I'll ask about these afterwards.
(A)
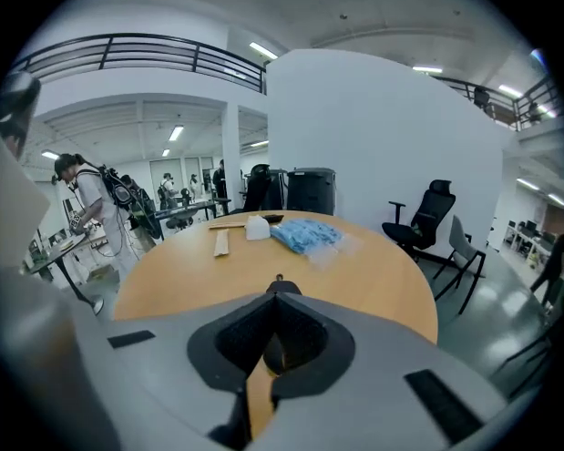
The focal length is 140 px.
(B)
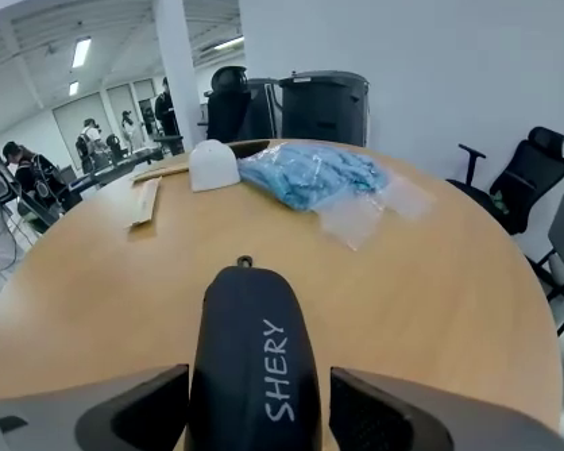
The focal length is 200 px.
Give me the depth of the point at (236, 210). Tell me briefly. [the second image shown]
Approximately 0.29 m.
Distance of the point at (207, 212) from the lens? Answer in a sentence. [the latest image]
It's about 0.29 m away.
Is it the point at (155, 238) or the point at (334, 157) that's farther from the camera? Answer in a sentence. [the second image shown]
The point at (334, 157) is further away.
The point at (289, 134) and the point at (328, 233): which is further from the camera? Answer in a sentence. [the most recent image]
The point at (289, 134) is deeper.
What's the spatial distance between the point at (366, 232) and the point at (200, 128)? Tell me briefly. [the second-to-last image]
Just about 4.40 m.
